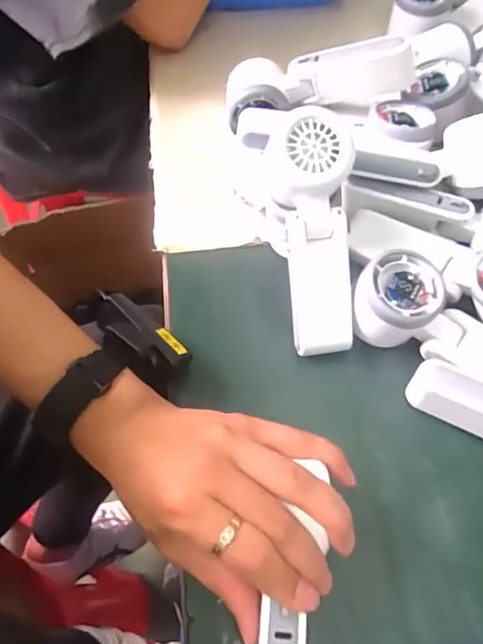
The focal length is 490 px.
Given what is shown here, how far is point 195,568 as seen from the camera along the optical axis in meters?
0.261

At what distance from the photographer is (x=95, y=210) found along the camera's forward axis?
86.1 centimetres

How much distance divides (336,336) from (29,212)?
0.752 meters

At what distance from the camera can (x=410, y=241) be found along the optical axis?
0.375 metres

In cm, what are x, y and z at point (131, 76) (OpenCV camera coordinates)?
(-14.1, -31.7, 62.9)

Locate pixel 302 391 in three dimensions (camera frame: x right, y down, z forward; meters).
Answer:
(0.045, 0.052, 0.361)

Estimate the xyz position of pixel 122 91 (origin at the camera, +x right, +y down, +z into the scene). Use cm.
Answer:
(-15.9, -31.0, 65.5)

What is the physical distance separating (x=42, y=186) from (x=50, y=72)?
21.4cm

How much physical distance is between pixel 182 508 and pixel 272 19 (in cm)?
61.3

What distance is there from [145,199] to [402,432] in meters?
0.635

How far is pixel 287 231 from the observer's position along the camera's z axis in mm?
340

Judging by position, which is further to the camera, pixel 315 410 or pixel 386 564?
pixel 315 410

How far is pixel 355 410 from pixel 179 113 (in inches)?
13.18

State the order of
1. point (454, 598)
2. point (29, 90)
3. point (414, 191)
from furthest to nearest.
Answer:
point (29, 90) > point (414, 191) > point (454, 598)

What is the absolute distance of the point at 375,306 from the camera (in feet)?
1.071

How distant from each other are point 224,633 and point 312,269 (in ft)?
0.765

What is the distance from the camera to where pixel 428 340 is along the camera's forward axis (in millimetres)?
343

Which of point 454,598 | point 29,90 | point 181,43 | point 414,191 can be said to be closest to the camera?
point 454,598

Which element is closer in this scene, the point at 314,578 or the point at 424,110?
the point at 314,578

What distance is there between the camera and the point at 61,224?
892mm

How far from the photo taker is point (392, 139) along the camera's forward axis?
0.412 m

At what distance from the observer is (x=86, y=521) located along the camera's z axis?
0.680 metres

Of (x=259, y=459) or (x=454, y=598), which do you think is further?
(x=454, y=598)
